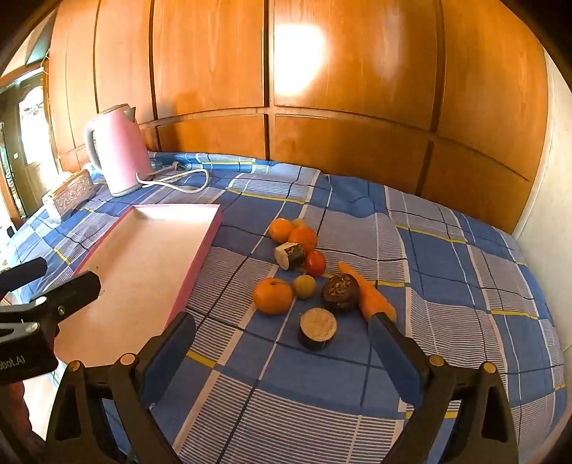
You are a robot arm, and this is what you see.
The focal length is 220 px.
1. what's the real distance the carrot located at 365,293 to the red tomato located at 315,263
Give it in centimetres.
7.0
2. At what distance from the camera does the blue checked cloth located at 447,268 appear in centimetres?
27.7
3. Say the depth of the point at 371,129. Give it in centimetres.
40.7
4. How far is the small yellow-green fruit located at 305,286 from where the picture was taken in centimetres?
23.8
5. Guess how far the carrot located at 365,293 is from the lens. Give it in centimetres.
22.4
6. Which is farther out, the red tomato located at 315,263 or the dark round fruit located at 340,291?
red tomato
